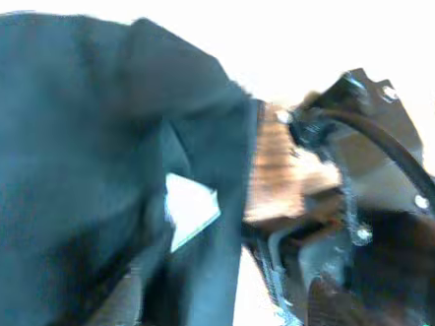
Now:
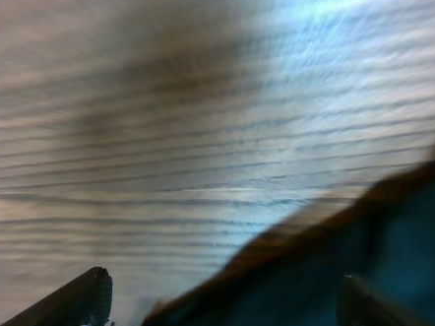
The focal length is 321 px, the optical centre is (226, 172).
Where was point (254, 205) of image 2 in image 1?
out of view
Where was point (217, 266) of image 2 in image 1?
out of view
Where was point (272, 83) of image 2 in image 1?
out of view
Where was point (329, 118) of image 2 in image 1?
out of view
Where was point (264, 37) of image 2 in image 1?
out of view
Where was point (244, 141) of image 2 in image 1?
out of view
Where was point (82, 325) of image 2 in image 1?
on the gripper
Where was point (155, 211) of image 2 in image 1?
out of view
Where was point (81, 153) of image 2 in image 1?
out of view
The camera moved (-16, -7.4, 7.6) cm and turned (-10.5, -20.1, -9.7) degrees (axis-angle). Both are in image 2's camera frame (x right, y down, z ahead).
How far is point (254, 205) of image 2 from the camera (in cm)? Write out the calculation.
Same point in image 1: out of view, so can't triangulate
Estimated depth ≈ 14.1 cm
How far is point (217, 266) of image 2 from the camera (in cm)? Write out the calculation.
Same point in image 1: out of view, so can't triangulate
Estimated depth ≈ 15.2 cm
